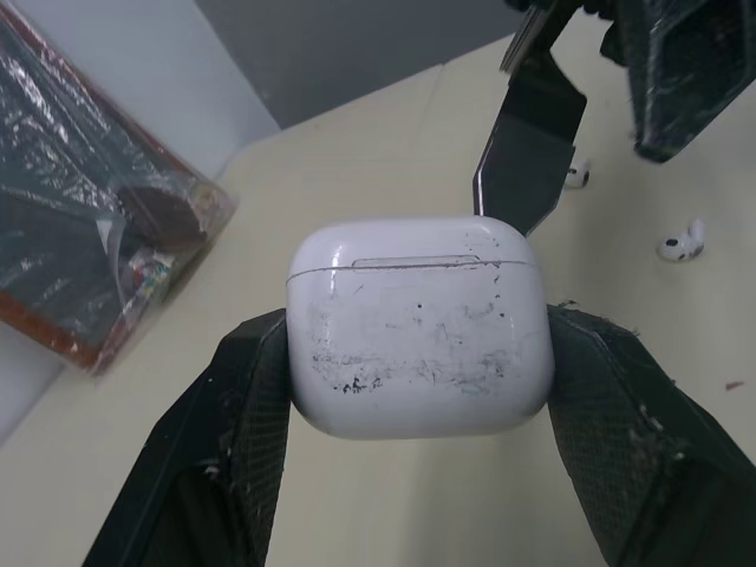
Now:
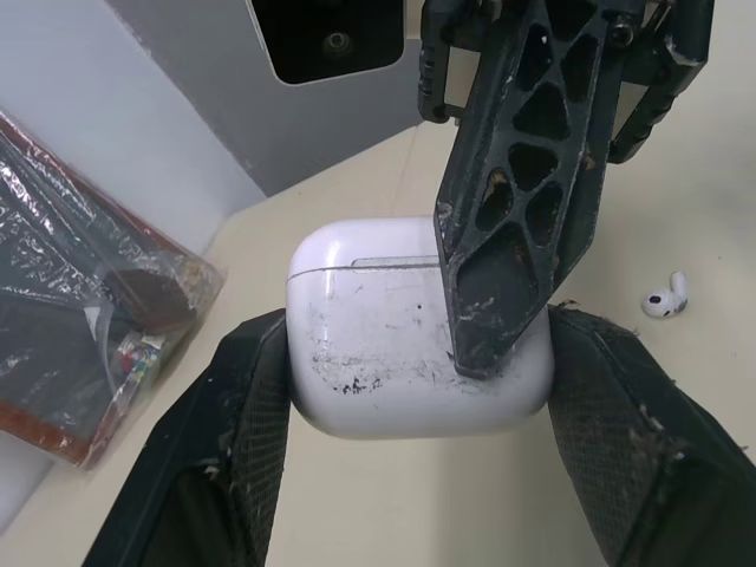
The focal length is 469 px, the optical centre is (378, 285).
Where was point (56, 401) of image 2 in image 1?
[67, 307]
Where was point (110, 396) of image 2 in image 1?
[120, 308]
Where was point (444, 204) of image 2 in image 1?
moved
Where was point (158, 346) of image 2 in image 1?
[168, 264]
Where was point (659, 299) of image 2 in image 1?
[676, 242]
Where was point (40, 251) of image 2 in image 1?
[55, 158]
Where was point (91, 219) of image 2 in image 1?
[105, 131]
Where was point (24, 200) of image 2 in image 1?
[38, 104]
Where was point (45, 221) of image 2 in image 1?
[59, 128]
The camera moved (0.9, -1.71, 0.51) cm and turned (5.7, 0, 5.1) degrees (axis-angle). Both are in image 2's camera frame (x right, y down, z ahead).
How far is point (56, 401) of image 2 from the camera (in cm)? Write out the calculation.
Same point in image 1: (67, 307)
Lens distortion: small
Corrected for the turn = (67, 307) rotated by (-5.7, 0, -5.1) degrees = (68, 382)
Parallax in y = 382 - 401 = -19 px
Pixels from centre = 382 - 285 = 97 px
Depth = (focal length × move down - pixels from centre × move ahead) / parallax = (469 × (-1.71) - 97 × 0.51) / (-19) = (-801.99 - 49.47) / (-19) = -851.46 / (-19) = 44.8 cm
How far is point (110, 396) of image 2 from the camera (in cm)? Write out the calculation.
Same point in image 1: (120, 308)
Lens distortion: small
Corrected for the turn = (120, 308) rotated by (-5.7, 0, -5.1) degrees = (122, 378)
Parallax in y = 378 - 396 = -18 px
Pixels from centre = 378 - 285 = 93 px
Depth = (focal length × move down - pixels from centre × move ahead) / parallax = (469 × (-1.71) - 93 × 0.51) / (-18) = (-801.99 - 47.43) / (-18) = -849.42 / (-18) = 47.2 cm
